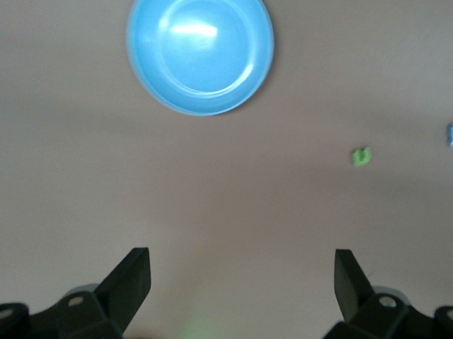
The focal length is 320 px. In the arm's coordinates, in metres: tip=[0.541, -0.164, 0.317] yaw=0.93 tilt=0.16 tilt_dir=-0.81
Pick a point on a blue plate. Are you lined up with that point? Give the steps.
Blue plate: at (200, 33)
Spot straight below the gripper: (260, 136)
Offset right in the image ≈ -0.083 m
Offset up in the image ≈ 0.153 m
Image right, in the arm's axes = (cos(yaw), sin(yaw)) = (cos(0.93), sin(0.93)) = (0.598, 0.802)
Image up, in the arm's axes = (-sin(yaw), cos(yaw)) = (-0.802, 0.598)
Move = offset right × image right + offset up × image up = -0.083 × (0.598, 0.802) + 0.153 × (-0.802, 0.598) = (-0.172, 0.025) m
New position = tip + move = (0.541, -0.164) + (-0.172, 0.025) = (0.369, -0.139) m
Length of the move = √((-0.172)² + 0.025²) = 0.174 m
Lined up (within 0.02 m)? 0.174 ≥ 0.02, so no
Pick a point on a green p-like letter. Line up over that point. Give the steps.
Green p-like letter: at (361, 156)
Spot straight below the gripper: (260, 136)
Offset right in the image ≈ 0.156 m
Offset up in the image ≈ -0.033 m
Image right, in the arm's axes = (cos(yaw), sin(yaw)) = (cos(0.93), sin(0.93)) = (0.598, 0.802)
Image up, in the arm's axes = (-sin(yaw), cos(yaw)) = (-0.802, 0.598)
Move = offset right × image right + offset up × image up = 0.156 × (0.598, 0.802) + (-0.033) × (-0.802, 0.598) = (0.120, 0.105) m
New position = tip + move = (0.541, -0.164) + (0.120, 0.105) = (0.661, -0.059) m
Length of the move = √(0.120² + 0.105²) = 0.159 m
Lined up before the move (within 0.02 m)? 0.159 ≥ 0.02, so no
